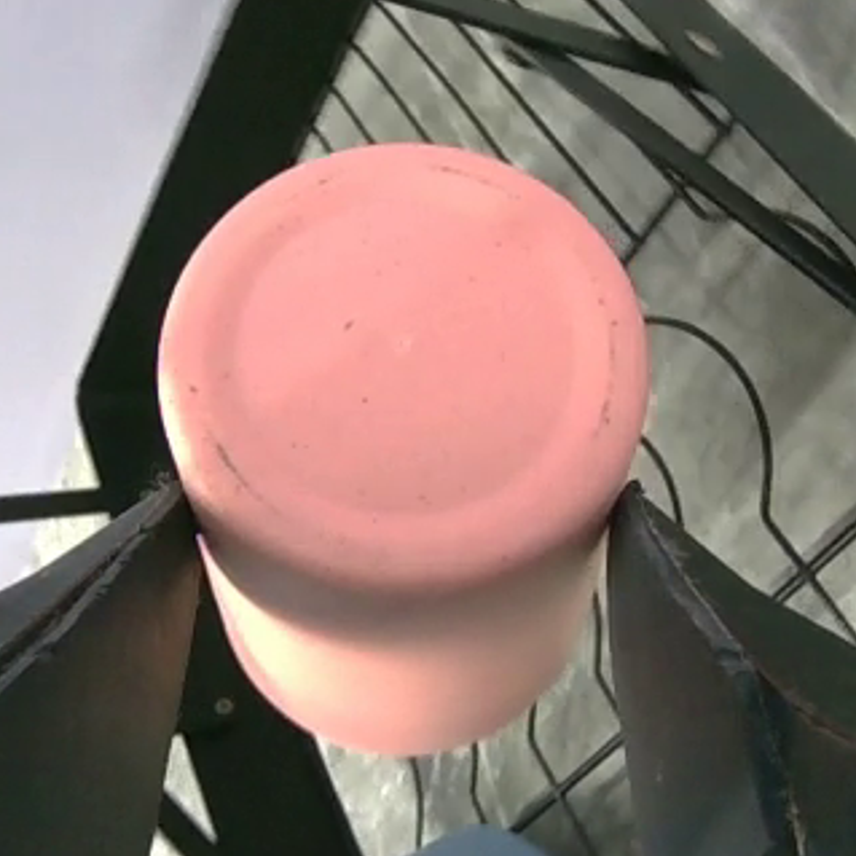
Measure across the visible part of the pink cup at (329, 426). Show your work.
Real size ≈ 6.1 cm
Endpoints: (158, 377), (609, 508)
Size in the image = √((609 - 158)² + (508 - 377)²) = 470 px
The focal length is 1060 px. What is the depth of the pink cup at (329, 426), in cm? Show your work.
Distance = focal length × real size / size in the image = 1060 × 6.1 / 470 = 13.8 cm
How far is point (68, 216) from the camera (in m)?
0.521
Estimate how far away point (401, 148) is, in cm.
14.6
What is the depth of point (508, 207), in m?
0.143
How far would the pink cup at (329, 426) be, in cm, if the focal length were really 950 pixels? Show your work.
Distance = focal length × real size / size in the image = 950 × 6.1 / 470 = 12.3 cm
